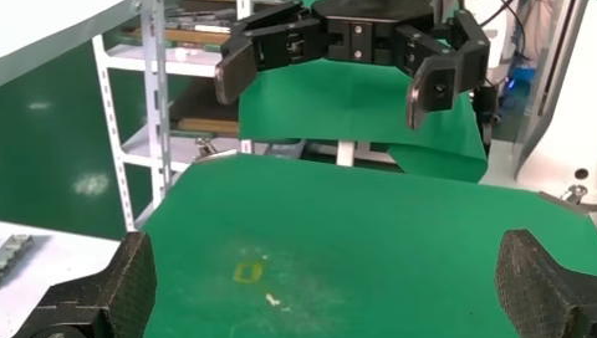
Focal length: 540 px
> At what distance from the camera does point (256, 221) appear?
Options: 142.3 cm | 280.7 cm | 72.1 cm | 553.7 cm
72.1 cm
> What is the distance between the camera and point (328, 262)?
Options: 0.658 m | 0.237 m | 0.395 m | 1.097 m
0.658 m
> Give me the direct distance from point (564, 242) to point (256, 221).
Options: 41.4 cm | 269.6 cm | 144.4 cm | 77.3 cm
41.4 cm
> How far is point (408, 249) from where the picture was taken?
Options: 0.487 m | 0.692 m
0.692 m
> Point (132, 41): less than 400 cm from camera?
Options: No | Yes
Yes
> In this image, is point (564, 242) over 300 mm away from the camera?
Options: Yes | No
Yes
